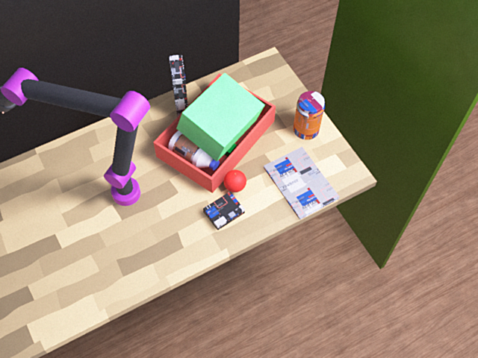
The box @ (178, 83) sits 1.7 m from the camera.
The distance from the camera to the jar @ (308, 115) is 1.7 m.
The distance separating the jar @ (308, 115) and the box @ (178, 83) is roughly 0.4 m.
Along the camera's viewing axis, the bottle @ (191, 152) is 1.7 m out.
